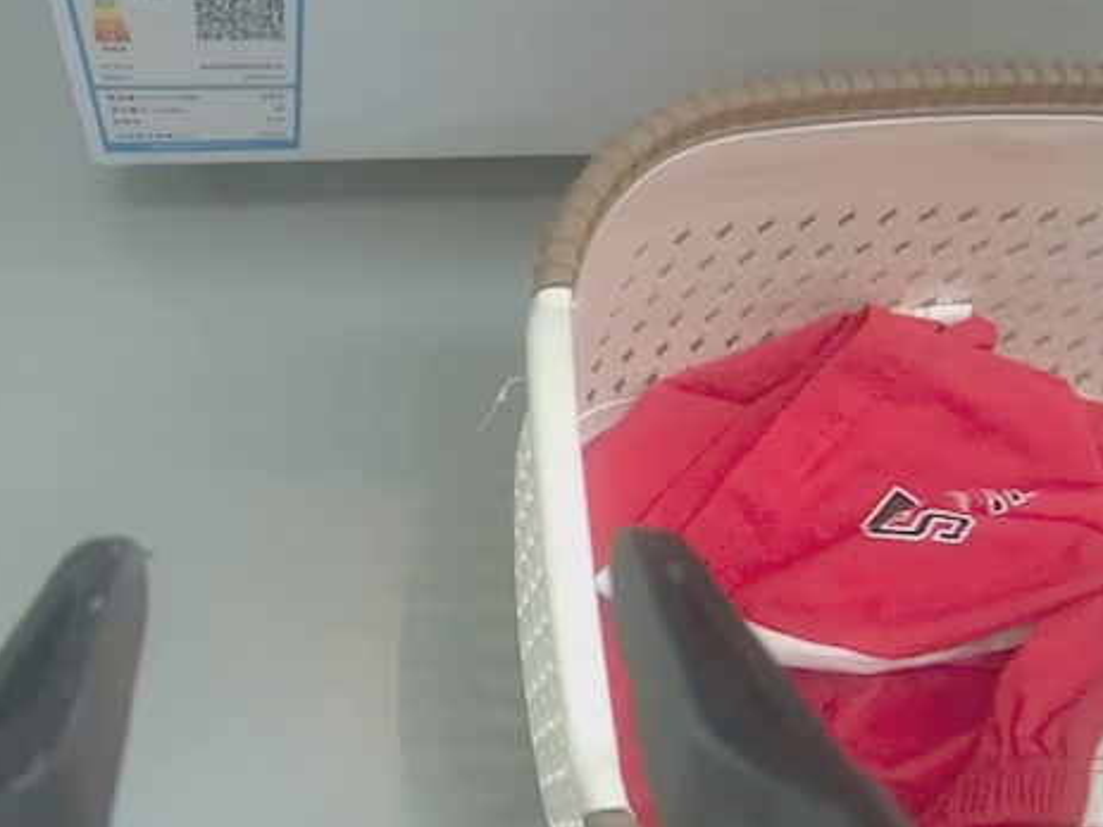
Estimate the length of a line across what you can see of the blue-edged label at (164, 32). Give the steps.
Physical span ~ 6.7 cm
Edges: (75, 32), (301, 32)
Span in pixels = 301 - 75 = 226 px
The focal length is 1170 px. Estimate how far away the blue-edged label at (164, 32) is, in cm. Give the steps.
Distance from the camera = focal length * physical span / span in pixels = 1170 * 6.7 / 226 = 34.7 cm
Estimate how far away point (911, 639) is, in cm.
32.1
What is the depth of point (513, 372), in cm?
42.8
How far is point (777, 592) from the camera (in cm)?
34.3
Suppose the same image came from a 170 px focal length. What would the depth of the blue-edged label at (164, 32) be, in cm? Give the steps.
Distance from the camera = focal length * physical span / span in pixels = 170 * 6.7 / 226 = 5.0 cm
